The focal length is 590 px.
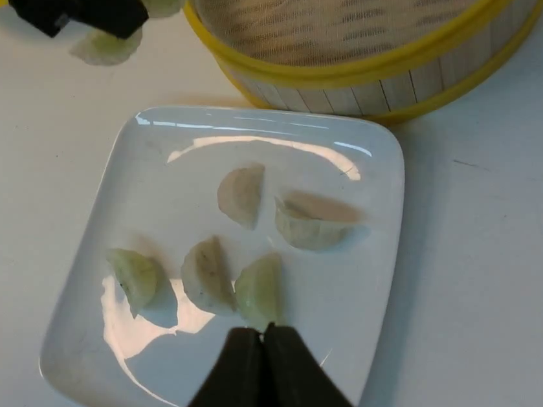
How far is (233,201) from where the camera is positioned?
16.17 inches

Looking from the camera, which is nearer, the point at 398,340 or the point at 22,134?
the point at 398,340

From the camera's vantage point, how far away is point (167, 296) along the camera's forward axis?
42.4cm

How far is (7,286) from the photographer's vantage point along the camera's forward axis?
48.2 cm

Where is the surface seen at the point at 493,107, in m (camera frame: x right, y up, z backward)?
(0.146, 0.063, -0.397)

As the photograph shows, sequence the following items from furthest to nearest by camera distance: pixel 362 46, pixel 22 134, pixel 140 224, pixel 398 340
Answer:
pixel 22 134, pixel 140 224, pixel 362 46, pixel 398 340

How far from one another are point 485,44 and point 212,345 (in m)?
0.261

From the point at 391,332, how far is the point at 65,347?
0.241m

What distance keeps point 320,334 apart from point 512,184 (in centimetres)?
15.2

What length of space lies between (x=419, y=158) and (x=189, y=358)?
208 millimetres

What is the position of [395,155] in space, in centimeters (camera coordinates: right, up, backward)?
(7.9, 3.1, -38.2)

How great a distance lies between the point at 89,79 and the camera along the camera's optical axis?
532 mm

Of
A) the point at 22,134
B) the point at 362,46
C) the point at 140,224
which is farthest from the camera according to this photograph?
the point at 22,134

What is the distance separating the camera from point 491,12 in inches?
13.84

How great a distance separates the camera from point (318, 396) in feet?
0.281

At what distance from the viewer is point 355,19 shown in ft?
1.385

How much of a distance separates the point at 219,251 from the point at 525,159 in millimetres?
210

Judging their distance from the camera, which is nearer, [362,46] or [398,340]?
[398,340]

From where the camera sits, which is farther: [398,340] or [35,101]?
[35,101]

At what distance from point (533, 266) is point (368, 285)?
0.096 metres

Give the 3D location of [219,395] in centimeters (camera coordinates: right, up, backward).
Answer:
(-0.8, -2.9, -8.7)

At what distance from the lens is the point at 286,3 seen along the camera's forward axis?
44.8 cm

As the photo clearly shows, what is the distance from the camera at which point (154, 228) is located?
44.7 centimetres
